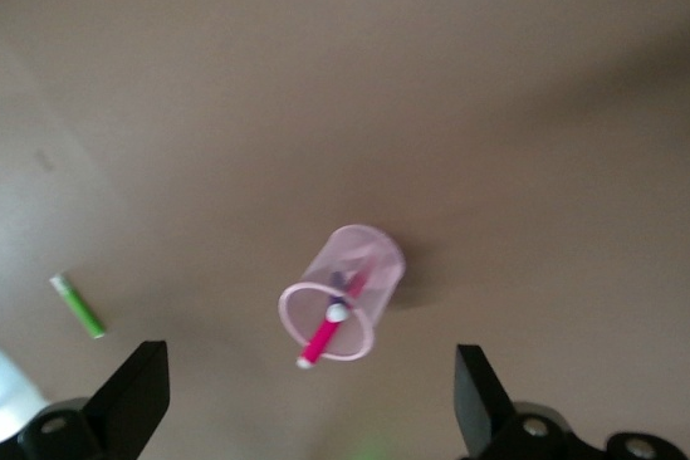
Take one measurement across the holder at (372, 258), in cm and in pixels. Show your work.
Actual span ≈ 8.3 cm
Edge pixels: (304, 271), (383, 307)
Apparent span = sqrt((383 - 304)^2 + (307 - 271)^2) = 87 px
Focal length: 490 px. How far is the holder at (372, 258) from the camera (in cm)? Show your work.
Depth = focal length * actual span / apparent span = 490 * 8.3 / 87 = 46.7 cm
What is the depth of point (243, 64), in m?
0.453
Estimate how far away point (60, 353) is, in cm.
99.3
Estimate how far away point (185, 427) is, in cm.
91.1
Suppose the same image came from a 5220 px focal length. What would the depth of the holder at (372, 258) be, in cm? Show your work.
Depth = focal length * actual span / apparent span = 5220 * 8.3 / 87 = 498.0 cm
